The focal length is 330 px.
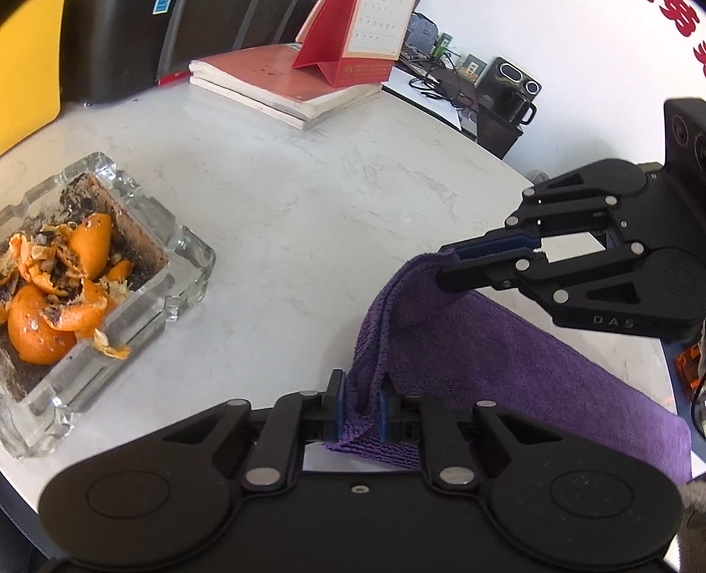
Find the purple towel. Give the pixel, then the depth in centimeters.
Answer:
[508,366], 23.0 centimeters

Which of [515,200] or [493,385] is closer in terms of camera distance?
[493,385]

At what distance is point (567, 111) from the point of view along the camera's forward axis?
1405 mm

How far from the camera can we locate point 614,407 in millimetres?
260

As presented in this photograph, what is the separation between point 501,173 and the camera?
0.490m

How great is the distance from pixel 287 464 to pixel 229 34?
47.4cm

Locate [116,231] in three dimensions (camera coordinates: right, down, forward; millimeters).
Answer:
(-141, -41, 147)

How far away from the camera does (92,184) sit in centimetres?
14.2

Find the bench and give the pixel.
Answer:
(309, 212)

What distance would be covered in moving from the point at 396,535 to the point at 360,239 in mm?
222

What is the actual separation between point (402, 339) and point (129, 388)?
160 millimetres

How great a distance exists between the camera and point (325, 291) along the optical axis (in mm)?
208

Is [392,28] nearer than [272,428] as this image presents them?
No

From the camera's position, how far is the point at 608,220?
14.0 cm

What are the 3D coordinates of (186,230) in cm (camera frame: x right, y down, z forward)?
(-9.0, -3.7, 14.9)

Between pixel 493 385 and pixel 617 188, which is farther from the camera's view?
pixel 493 385

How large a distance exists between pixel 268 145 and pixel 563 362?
0.343 meters

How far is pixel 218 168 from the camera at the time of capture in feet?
0.772

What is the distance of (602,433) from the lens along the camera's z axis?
23.1 cm
